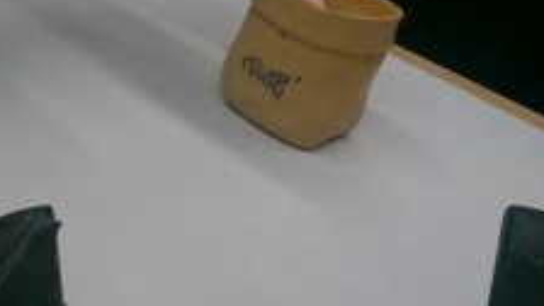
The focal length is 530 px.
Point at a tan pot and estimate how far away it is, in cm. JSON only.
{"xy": [307, 57], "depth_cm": 26.4}
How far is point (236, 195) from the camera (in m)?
0.248
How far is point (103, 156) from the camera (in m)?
0.250
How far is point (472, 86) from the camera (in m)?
0.500
